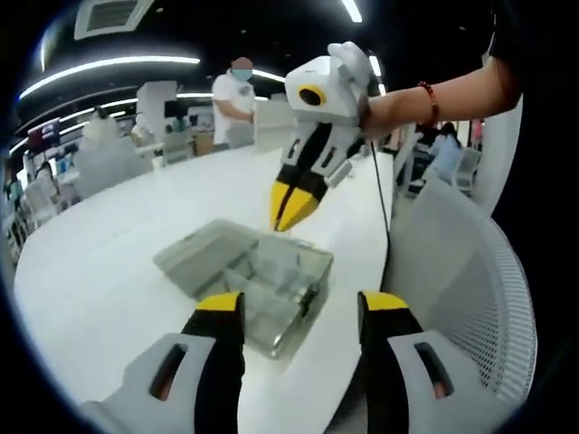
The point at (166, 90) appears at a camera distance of 348.2 centimetres.
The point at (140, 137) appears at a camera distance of 245.7 centimetres.
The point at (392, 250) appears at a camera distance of 35.8 centimetres.
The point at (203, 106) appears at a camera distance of 404.6 centimetres.
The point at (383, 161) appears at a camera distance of 122.5 centimetres.
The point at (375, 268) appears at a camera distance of 30.5 centimetres.
